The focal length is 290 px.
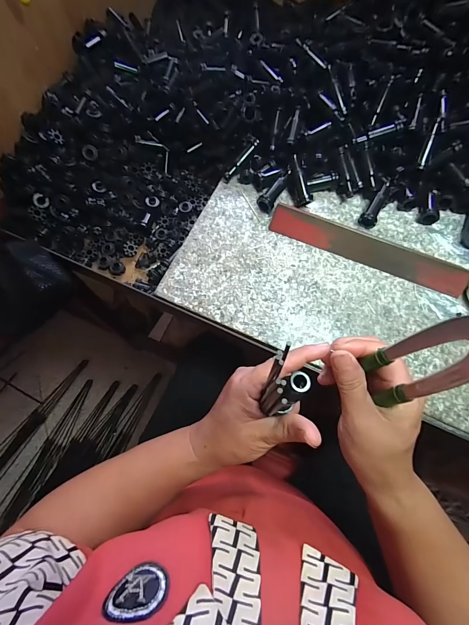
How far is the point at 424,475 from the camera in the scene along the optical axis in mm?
783

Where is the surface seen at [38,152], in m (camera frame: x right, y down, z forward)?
(-0.256, -0.209, 0.384)

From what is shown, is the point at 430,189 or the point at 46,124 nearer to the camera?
the point at 46,124

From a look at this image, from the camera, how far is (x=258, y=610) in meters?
0.182

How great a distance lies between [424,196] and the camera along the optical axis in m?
0.430

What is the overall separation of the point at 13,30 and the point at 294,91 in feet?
1.146

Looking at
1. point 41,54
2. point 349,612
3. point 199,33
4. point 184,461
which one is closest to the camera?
point 349,612

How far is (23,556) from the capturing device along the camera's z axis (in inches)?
8.06

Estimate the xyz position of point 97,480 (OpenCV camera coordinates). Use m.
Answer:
(-0.131, 0.160, 0.280)

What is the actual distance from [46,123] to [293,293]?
39.5cm

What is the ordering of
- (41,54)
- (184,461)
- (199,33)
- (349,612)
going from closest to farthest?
(349,612)
(184,461)
(41,54)
(199,33)

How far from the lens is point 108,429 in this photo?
41.57 inches

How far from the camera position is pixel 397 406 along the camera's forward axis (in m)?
0.217

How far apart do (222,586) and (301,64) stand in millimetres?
572

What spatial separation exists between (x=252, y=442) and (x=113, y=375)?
99.4cm

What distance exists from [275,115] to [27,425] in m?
1.244

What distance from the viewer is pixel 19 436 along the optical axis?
3.451 feet

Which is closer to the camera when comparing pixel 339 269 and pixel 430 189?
pixel 339 269

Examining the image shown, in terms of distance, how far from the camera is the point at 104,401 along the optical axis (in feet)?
3.565

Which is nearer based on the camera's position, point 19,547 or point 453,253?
point 19,547

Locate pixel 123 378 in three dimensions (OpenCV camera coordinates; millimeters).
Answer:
(-413, 249, 1098)

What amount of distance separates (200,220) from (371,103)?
0.297 metres

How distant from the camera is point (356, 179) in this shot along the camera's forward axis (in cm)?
41.9
